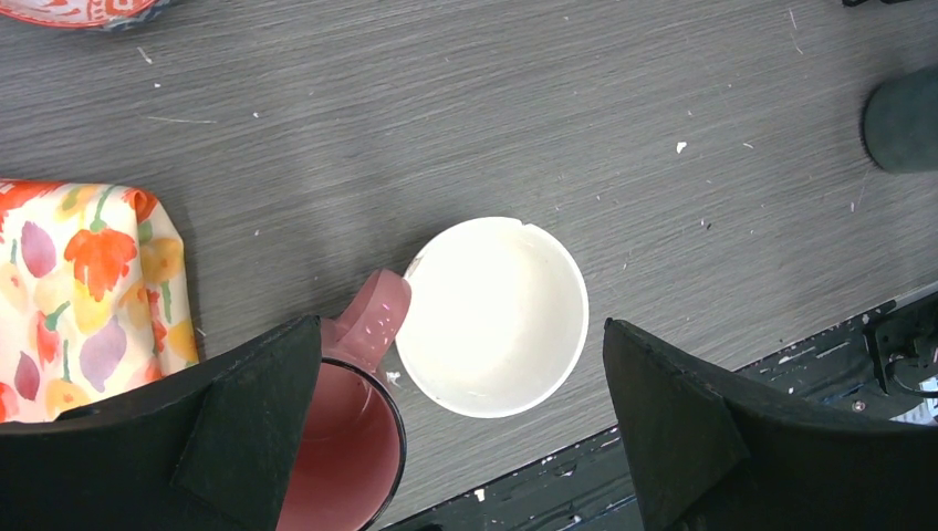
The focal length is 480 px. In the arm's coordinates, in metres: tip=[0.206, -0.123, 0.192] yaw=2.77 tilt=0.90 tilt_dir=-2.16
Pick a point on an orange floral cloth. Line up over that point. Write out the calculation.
Orange floral cloth: pixel (77, 298)
Where the gripper would land: (396, 295)
Error right in the picture ≈ -0.160 m
Error up in the picture ≈ 0.004 m
Picture right, in the arm's axes = (cos(yaw), sin(yaw)) = (cos(2.77), sin(2.77)) = (-0.932, 0.363)
Picture up, in the arm's axes = (-sin(yaw), cos(yaw)) = (-0.363, -0.932)
Move = error right * picture right + error up * picture up = -0.160 * (-0.932, 0.363) + 0.004 * (-0.363, -0.932) = (0.148, -0.062) m
Target = tip + move = (0.206, -0.123) + (0.148, -0.062) = (0.354, -0.185) m
Distance to move = sqrt(0.148^2 + (-0.062)^2) = 0.160 m
Lined up before moving (within 0.02 m)? 0.160 >= 0.02, so no
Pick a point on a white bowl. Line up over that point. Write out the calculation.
White bowl: pixel (493, 315)
Where the gripper would land: (396, 295)
Error right in the picture ≈ 0.064 m
Error up in the picture ≈ -0.014 m
Picture right, in the arm's axes = (cos(yaw), sin(yaw)) = (cos(2.77), sin(2.77)) = (-0.932, 0.363)
Picture up, in the arm's axes = (-sin(yaw), cos(yaw)) = (-0.363, -0.932)
Move = error right * picture right + error up * picture up = 0.064 * (-0.932, 0.363) + (-0.014) * (-0.363, -0.932) = (-0.055, 0.036) m
Target = tip + move = (0.206, -0.123) + (-0.055, 0.036) = (0.151, -0.087) m
Distance to move = sqrt((-0.055)^2 + 0.036^2) = 0.066 m
Lined up before moving (within 0.02 m)? 0.066 >= 0.02, so no
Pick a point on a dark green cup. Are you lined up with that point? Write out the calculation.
Dark green cup: pixel (904, 120)
Where the gripper would land: (396, 295)
Error right in the picture ≈ 0.402 m
Error up in the picture ≈ 0.136 m
Picture right, in the arm's axes = (cos(yaw), sin(yaw)) = (cos(2.77), sin(2.77)) = (-0.932, 0.363)
Picture up, in the arm's axes = (-sin(yaw), cos(yaw)) = (-0.363, -0.932)
Move = error right * picture right + error up * picture up = 0.402 * (-0.932, 0.363) + 0.136 * (-0.363, -0.932) = (-0.424, 0.019) m
Target = tip + move = (0.206, -0.123) + (-0.424, 0.019) = (-0.218, -0.104) m
Distance to move = sqrt((-0.424)^2 + 0.019^2) = 0.424 m
Lined up (within 0.02 m)? 0.424 >= 0.02, so no
